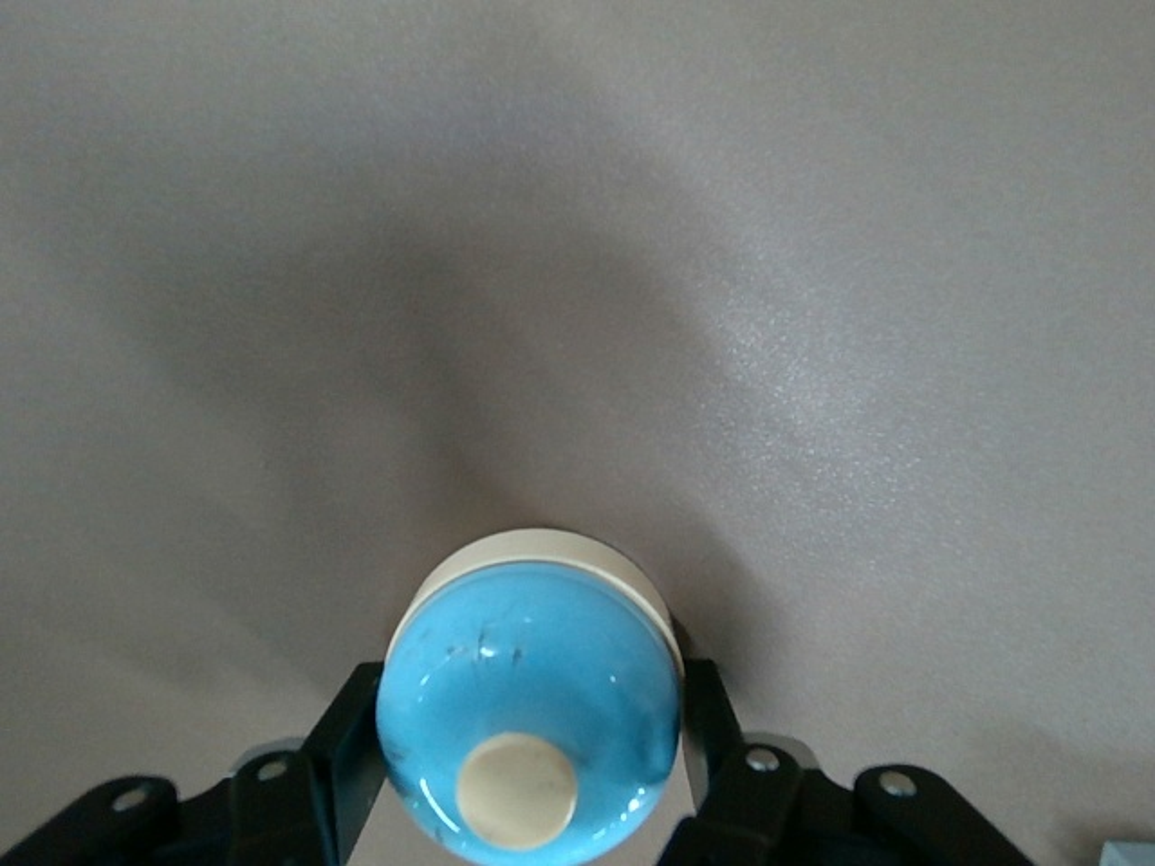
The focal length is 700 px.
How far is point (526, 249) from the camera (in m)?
0.136
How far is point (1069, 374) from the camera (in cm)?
13.9
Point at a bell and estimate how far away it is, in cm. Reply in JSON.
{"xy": [527, 693], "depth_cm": 11.6}
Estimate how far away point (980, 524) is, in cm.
14.5
